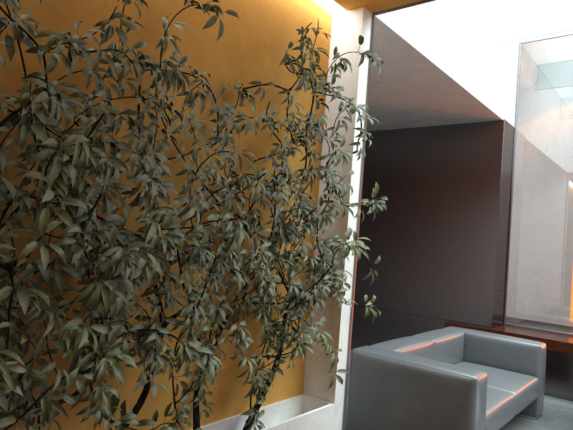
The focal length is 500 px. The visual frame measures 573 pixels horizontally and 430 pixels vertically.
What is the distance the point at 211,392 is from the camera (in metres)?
2.57

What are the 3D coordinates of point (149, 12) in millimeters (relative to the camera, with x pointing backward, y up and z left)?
(-2301, 941, 637)

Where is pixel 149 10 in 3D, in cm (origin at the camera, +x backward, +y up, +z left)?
(-230, 95, 64)

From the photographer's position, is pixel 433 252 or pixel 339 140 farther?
pixel 433 252

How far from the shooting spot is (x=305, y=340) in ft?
8.98

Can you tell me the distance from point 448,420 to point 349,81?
7.48 feet

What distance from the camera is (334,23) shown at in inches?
135

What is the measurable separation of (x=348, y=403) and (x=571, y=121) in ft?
14.2

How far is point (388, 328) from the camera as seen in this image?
21.2ft

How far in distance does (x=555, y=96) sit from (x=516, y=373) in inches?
132

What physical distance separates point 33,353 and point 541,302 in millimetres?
5600

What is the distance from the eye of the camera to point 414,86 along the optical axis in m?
4.83

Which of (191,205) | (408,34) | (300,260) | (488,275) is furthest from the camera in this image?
(488,275)

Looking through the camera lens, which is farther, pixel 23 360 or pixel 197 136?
pixel 197 136

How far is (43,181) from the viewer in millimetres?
1473

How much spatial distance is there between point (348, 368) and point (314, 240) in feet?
2.86

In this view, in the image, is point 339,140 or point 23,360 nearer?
point 23,360

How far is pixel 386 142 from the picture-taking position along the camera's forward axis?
21.9 feet

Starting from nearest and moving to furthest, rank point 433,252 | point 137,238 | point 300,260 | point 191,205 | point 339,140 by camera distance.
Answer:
point 137,238
point 191,205
point 339,140
point 300,260
point 433,252

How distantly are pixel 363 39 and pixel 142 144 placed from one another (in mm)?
1722

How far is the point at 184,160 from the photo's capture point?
94.1 inches

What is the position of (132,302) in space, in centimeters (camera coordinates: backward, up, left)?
(-194, -34, 60)

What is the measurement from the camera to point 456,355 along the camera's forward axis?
467 cm
